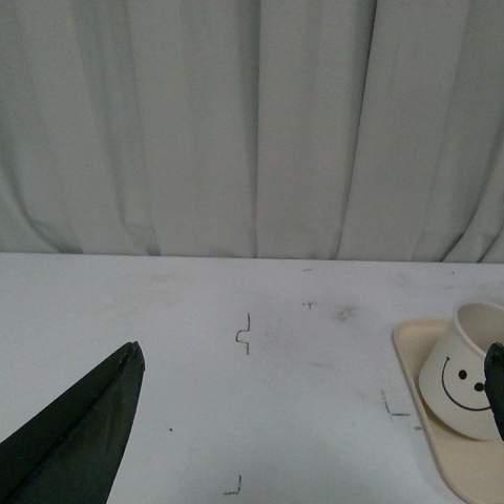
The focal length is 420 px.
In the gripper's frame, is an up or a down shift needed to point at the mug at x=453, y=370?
Down
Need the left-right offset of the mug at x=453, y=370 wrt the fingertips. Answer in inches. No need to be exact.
Right by 6 inches
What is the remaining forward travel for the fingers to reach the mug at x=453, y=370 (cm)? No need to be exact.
~19 centimetres
